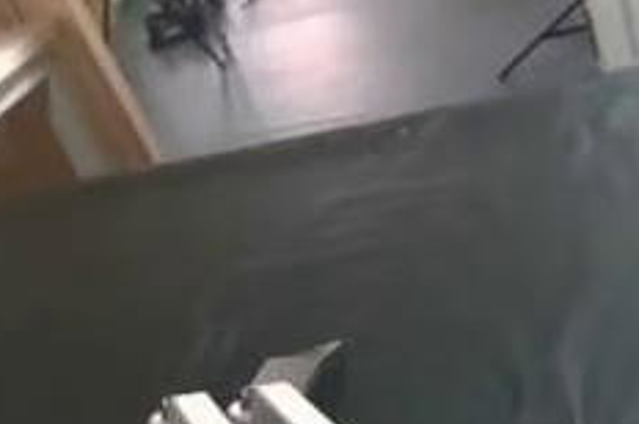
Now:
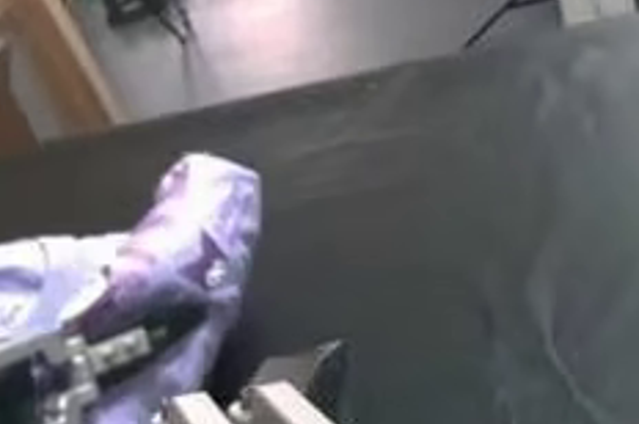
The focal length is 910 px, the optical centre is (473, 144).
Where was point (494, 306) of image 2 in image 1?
[523, 372]
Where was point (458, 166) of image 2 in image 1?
[489, 218]
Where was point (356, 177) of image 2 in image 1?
[385, 227]
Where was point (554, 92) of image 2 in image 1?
[589, 141]
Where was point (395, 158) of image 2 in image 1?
[425, 208]
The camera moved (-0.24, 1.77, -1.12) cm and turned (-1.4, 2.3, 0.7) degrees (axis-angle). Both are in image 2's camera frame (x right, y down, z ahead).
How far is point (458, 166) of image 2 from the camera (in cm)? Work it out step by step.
Match in image 1: (489, 218)
Lens distortion: small
Without the rotation = (489, 218) rotated by (1.4, -2.3, -0.7) degrees = (453, 196)
Disparity in y = 196 − 166 = 30 px
Pixels from centre = 196 − 144 = 52 px
Depth = (focal length × move down − pixels from centre × move ahead) ÷ disparity = (910 × 1.77 − 52 × (-1.12)) ÷ 30 = (1610.7 − (-58.24)) ÷ 30 = 1668.94 ÷ 30 = 55.6 cm
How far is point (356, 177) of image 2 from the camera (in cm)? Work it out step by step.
Match in image 1: (385, 227)
Lens distortion: small
Without the rotation = (385, 227) rotated by (1.4, -2.3, -0.7) degrees = (349, 206)
Disparity in y = 206 − 177 = 29 px
Pixels from centre = 206 − 144 = 62 px
Depth = (focal length × move down − pixels from centre × move ahead) ÷ disparity = (910 × 1.77 − 62 × (-1.12)) ÷ 29 = (1610.7 − (-69.44)) ÷ 29 = 1680.14 ÷ 29 = 57.9 cm
